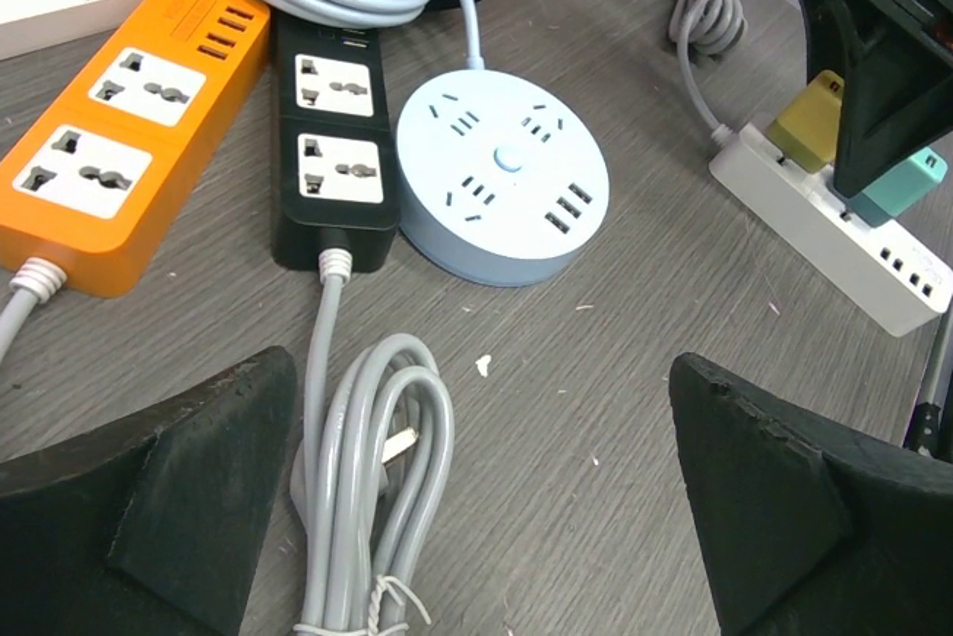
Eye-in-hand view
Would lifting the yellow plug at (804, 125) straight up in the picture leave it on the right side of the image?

yes

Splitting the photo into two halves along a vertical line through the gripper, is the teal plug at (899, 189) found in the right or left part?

right

